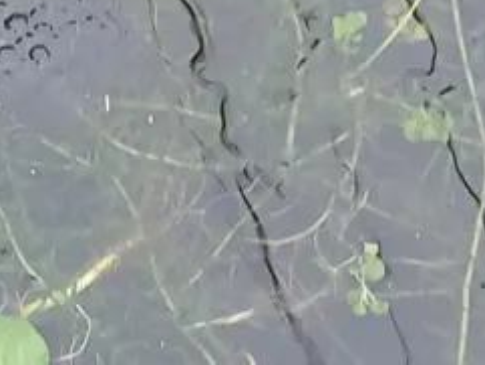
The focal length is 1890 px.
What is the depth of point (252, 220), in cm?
120.2
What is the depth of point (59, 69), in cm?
122.4
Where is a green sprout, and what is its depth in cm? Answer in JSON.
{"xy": [365, 281], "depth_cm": 119.3}
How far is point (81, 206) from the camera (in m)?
1.21
